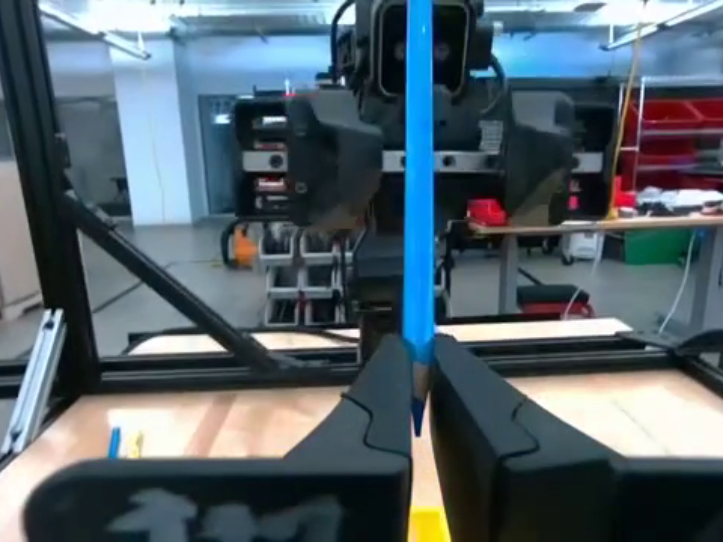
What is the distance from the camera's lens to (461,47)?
0.808 feet

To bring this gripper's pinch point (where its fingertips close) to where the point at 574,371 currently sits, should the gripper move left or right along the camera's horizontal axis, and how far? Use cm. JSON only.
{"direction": "right", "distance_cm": 24.7}

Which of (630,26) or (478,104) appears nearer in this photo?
(478,104)

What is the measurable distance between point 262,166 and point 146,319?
10.636 feet

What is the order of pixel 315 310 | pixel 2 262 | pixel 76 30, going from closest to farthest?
1. pixel 315 310
2. pixel 2 262
3. pixel 76 30

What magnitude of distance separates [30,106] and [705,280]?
10.526ft

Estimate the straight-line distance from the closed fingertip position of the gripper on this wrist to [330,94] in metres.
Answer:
0.148

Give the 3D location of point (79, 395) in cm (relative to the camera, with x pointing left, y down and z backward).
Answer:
(32.8, 14.4, -56.5)

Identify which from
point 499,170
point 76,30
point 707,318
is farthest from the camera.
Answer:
point 76,30

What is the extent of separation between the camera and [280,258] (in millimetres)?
2160

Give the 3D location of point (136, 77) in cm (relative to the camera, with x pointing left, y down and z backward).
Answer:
(222.5, -191.5, -481.8)

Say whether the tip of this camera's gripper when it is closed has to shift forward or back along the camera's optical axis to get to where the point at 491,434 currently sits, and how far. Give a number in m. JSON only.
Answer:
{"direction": "back", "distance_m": 0.046}

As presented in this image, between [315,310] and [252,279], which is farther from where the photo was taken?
[252,279]

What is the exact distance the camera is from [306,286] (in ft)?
7.257

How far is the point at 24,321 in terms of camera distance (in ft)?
10.833

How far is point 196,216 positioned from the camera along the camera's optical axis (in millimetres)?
5197

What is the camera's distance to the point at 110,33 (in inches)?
185.37

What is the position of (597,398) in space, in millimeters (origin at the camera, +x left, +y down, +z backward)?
(-260, 140, -527)

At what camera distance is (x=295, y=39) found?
4.877m

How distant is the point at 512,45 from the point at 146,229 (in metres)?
4.185

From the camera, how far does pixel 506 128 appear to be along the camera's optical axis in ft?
0.726

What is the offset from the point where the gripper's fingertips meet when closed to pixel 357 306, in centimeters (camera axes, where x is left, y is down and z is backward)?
(1.6, 2.2, -45.6)

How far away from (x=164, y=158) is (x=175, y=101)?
1.904 ft

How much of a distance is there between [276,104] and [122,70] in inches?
215.58

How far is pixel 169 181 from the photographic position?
504.5 cm

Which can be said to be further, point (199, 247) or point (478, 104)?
point (199, 247)

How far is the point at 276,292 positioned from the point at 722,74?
16.644ft
